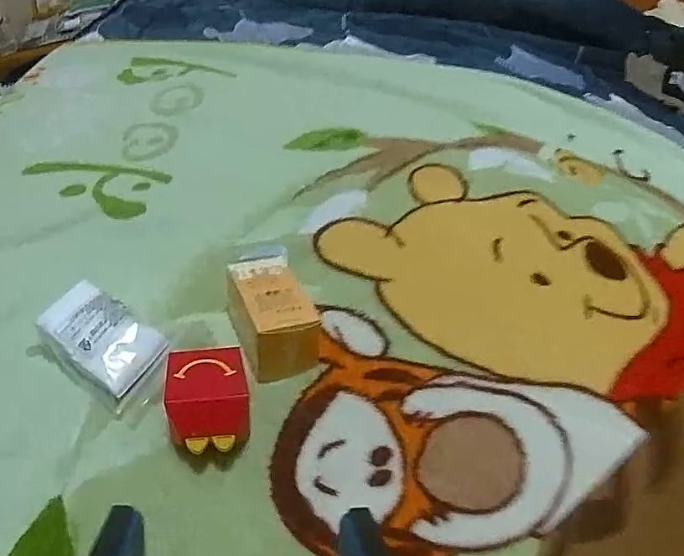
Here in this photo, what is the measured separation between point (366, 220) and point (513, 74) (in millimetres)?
589

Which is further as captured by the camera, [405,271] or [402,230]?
[402,230]

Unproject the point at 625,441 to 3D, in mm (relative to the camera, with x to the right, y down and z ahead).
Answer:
(223, 109, 338)

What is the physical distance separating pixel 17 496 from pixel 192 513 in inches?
4.78

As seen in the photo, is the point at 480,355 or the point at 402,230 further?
the point at 402,230

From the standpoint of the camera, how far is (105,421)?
312 mm

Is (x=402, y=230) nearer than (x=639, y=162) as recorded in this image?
Yes

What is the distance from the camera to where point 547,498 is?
1.006ft

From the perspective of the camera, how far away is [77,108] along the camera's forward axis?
2.131ft

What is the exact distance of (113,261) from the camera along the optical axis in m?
0.425

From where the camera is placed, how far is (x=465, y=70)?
32.10 inches

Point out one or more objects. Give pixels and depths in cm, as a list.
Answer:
- tan carton (272, 319): 33.7 cm
- small red box (208, 398): 29.3 cm

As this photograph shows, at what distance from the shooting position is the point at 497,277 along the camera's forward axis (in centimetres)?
45.4

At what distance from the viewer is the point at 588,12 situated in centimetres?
113.5

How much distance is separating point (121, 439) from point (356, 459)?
6.17 inches

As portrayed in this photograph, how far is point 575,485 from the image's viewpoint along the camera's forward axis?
31.4 centimetres

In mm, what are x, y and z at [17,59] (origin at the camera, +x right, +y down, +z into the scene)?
(-939, -736, 1270)

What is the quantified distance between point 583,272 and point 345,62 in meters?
0.527
